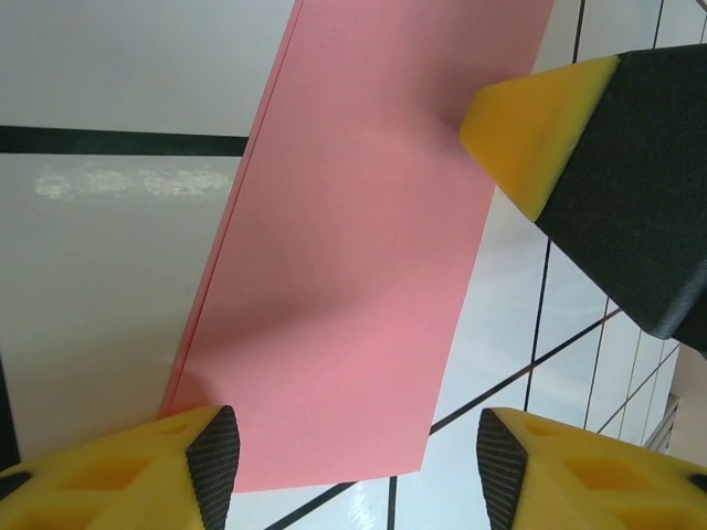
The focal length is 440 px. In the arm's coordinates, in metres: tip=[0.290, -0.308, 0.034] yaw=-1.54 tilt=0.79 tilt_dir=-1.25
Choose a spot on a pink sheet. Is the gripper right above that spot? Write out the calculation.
Pink sheet: pixel (320, 331)
Spot straight below the gripper: (288, 383)
Gap right in the picture ≈ 0.010 m
Gap up in the picture ≈ 0.011 m
Picture right, in the arm's axes = (cos(yaw), sin(yaw)) = (cos(-1.54), sin(-1.54)) = (0.031, -1.000)
Picture up, in the arm's axes = (-sin(yaw), cos(yaw)) = (1.000, 0.031)
Move = gap right × picture right + gap up × picture up = 0.010 × (0.031, -1.000) + 0.011 × (1.000, 0.031) = (0.011, -0.010) m
New position = tip + move = (0.290, -0.308) + (0.011, -0.010) = (0.301, -0.318) m
Length of the move = √(0.011² + (-0.010)²) = 0.015 m
Lined up (within 0.02 m)? 0.015 < 0.02, so yes
